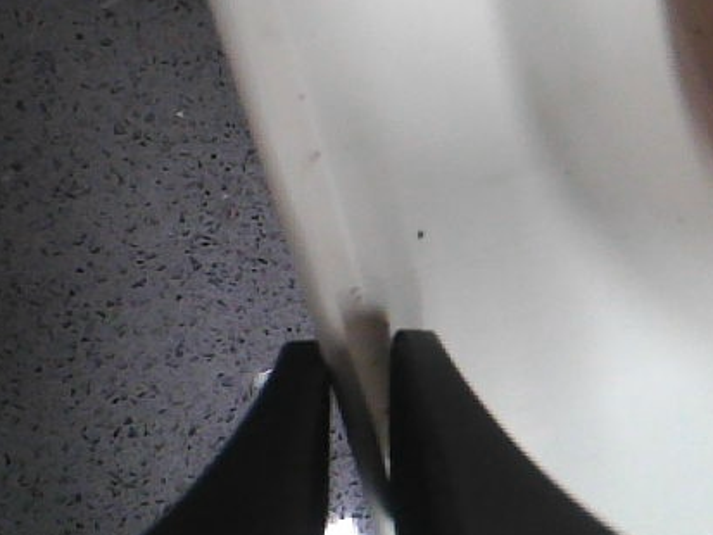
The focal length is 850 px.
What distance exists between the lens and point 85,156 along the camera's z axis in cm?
25.3

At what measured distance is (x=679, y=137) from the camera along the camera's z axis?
14.9 centimetres

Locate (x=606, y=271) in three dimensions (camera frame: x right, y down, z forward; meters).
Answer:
(0.044, 0.001, 0.149)

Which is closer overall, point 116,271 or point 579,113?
point 579,113

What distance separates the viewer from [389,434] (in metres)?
0.102

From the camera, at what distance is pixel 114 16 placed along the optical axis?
0.823 feet

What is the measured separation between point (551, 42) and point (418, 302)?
48mm

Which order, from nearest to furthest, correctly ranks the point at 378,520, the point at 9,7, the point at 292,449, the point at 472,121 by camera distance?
the point at 292,449 < the point at 378,520 < the point at 472,121 < the point at 9,7

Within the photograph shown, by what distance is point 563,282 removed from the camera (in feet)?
0.484

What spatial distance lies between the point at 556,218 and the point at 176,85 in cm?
14.7

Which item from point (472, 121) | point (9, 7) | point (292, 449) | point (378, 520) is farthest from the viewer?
point (9, 7)

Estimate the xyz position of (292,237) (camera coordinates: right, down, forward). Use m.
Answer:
(-0.011, -0.005, 0.151)

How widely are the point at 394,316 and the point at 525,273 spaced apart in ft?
0.078

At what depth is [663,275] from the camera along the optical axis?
15.3 cm

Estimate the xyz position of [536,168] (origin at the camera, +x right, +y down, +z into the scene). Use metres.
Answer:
(0.030, -0.017, 0.142)

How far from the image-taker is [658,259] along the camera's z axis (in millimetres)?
152

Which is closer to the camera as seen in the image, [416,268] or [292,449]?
[292,449]

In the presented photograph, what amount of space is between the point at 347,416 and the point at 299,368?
1.2 centimetres

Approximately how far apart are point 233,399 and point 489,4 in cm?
16.4

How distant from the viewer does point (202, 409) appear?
0.262 metres

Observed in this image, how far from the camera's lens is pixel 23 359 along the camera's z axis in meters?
0.255

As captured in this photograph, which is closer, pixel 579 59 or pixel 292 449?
pixel 292 449
